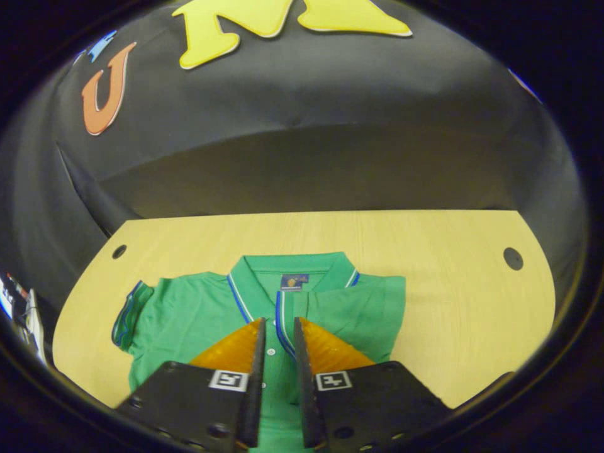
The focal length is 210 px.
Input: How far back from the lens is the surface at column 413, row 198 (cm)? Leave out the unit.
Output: 31.4
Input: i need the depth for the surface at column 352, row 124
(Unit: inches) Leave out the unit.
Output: 8.8
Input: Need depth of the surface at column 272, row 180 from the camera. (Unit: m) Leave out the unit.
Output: 0.324
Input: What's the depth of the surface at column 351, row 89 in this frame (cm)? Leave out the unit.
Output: 18.6
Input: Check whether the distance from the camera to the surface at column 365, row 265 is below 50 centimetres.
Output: yes
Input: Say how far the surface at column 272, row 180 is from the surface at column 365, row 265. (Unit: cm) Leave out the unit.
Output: 20.9
